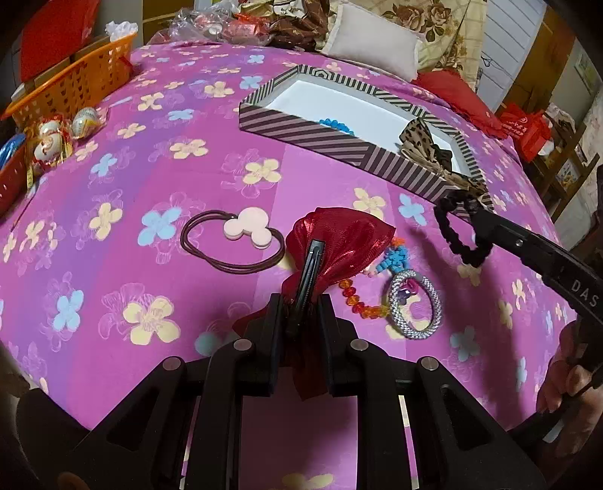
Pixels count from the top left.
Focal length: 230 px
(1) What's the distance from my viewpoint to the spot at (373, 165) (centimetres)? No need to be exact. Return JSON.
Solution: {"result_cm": 23}
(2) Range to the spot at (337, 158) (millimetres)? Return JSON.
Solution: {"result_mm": 238}
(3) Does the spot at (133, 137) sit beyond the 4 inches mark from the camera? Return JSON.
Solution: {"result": true}
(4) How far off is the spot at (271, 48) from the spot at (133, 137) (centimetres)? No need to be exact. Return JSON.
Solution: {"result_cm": 57}
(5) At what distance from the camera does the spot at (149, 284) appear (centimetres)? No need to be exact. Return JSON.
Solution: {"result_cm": 14}
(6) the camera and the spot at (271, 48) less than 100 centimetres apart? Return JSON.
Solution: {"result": true}
